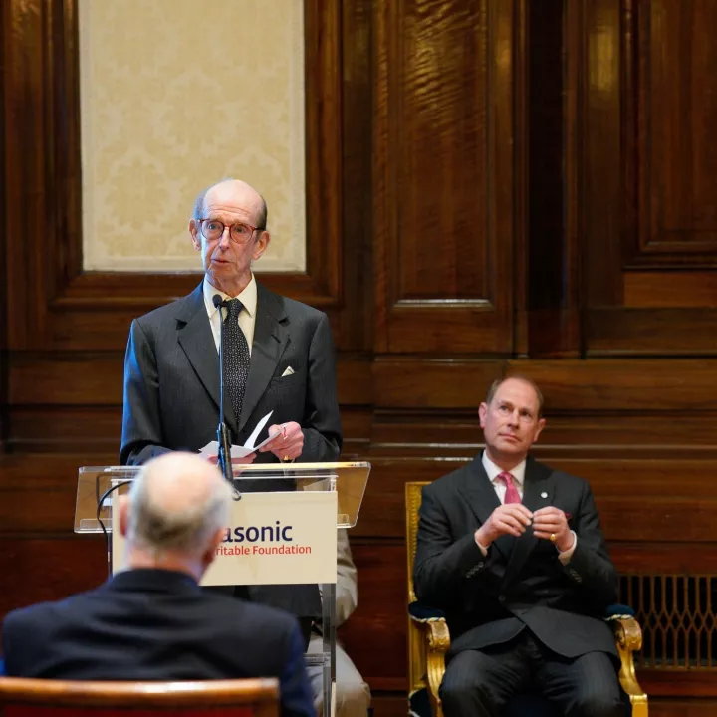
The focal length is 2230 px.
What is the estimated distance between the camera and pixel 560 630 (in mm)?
6924

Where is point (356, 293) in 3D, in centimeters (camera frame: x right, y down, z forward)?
(-1, -26, 883)

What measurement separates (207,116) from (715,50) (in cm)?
199

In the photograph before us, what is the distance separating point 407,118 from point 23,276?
166cm

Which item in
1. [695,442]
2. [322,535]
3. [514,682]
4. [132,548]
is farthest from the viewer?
[695,442]

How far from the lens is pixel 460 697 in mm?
6624

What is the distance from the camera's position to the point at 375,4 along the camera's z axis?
8558mm

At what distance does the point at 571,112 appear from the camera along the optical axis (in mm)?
8588

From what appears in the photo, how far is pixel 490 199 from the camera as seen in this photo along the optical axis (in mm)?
8440

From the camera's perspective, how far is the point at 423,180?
8447 millimetres

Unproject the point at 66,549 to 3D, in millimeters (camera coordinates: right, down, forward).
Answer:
(-1114, 727, 8499)

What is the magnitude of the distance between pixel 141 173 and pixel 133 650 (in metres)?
5.60

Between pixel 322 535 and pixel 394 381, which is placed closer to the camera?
pixel 322 535

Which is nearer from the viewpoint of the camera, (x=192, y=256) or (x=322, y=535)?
(x=322, y=535)

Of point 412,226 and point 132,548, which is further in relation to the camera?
point 412,226

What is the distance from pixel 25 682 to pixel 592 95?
19.3 feet

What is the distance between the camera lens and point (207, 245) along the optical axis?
6.05m

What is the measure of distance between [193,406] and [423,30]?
283 cm

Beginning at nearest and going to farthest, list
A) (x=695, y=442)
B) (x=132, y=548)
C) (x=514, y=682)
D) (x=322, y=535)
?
(x=132, y=548) → (x=322, y=535) → (x=514, y=682) → (x=695, y=442)

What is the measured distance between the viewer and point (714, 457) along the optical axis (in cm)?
832

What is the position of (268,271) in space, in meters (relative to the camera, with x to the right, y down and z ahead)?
(-0.35, -0.34, 8.74)

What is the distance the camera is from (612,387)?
8.42 meters

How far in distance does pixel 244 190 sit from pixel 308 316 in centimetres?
47
